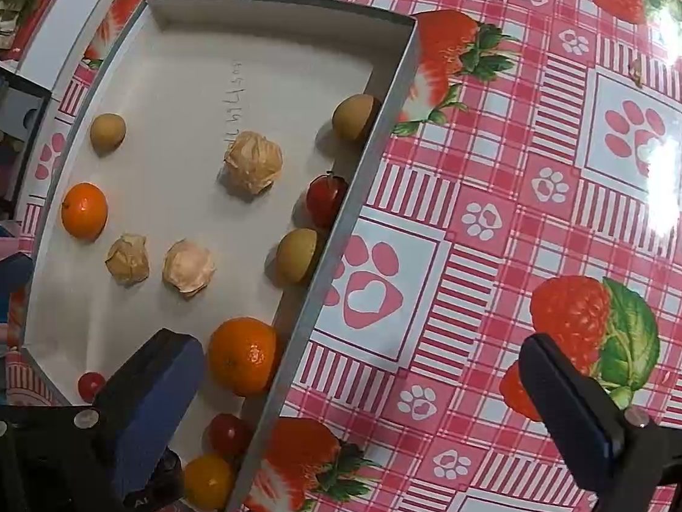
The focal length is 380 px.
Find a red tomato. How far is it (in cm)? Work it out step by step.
Location: (323, 198)
Edges: (314, 223), (333, 174)
Apparent size = √((333 − 314)² + (223 − 174)²) = 53 px
Actual size ≈ 2.5 cm
Distance from the camera = focal length × actual size / apparent size = 380 × 2.5 / 53 = 17.9 cm
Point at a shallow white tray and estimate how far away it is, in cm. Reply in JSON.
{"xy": [198, 68], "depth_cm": 22.3}
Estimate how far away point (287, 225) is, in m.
0.196
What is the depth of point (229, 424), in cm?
17.7
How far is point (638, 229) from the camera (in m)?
0.160
